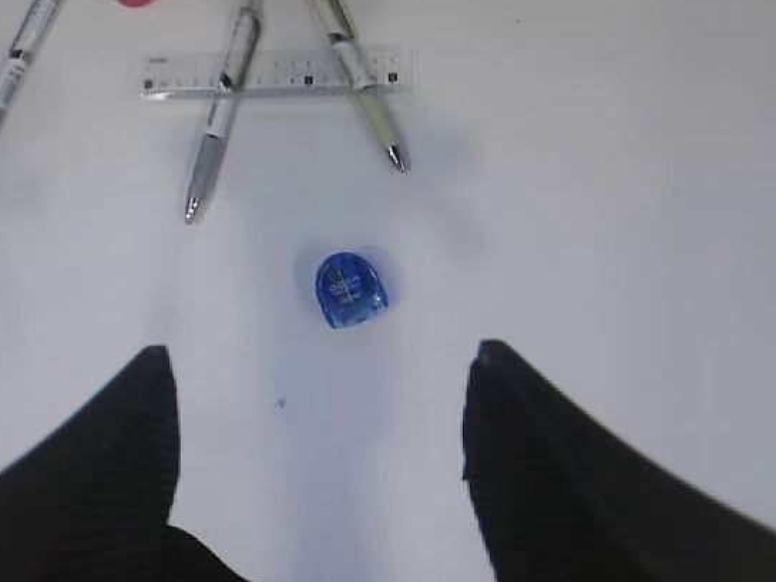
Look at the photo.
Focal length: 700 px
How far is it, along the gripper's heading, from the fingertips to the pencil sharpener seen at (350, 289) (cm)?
The pencil sharpener seen at (350, 289): 23.3 cm.
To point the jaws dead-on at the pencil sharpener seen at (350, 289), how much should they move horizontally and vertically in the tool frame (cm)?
It's 2.3 cm right and 12.3 cm down in the gripper's frame.
